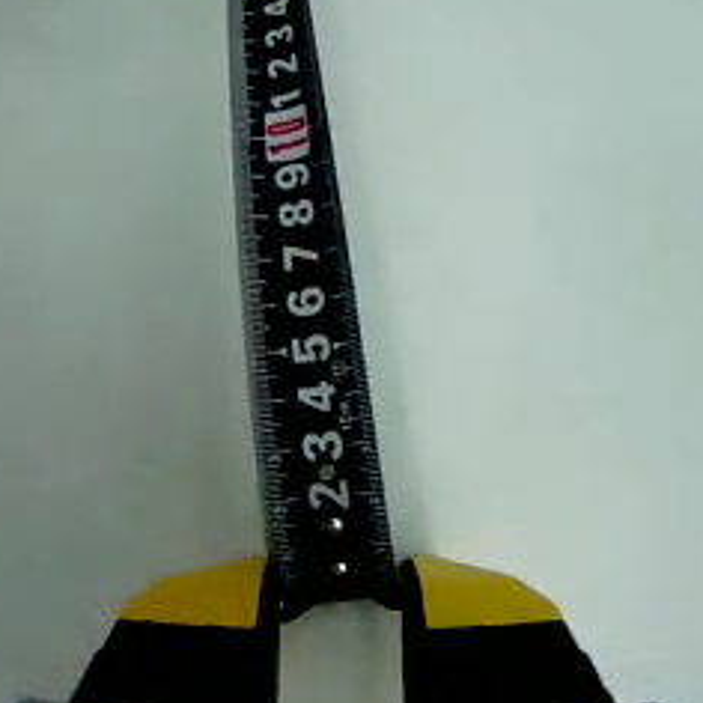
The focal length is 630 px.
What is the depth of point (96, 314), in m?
0.142
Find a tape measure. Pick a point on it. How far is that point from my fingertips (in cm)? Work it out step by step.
Where the fingertips would meet: at (366, 553), depth ≈ 12.5 cm
Tape measure: at (326, 519), depth ≈ 11.4 cm
Ahead = object depth - fingertip depth = 11.4 - 12.5 = -1.1 cm
Right of the fingertips ≈ -0.8 cm
Down from the fingertips ≈ -1.3 cm
Total distance = √(ahead² + right² + down²) = √((-1.1)² + (-0.8)² + (-1.3)²) = 1.9 cm
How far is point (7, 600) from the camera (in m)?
0.120
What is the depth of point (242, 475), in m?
0.132
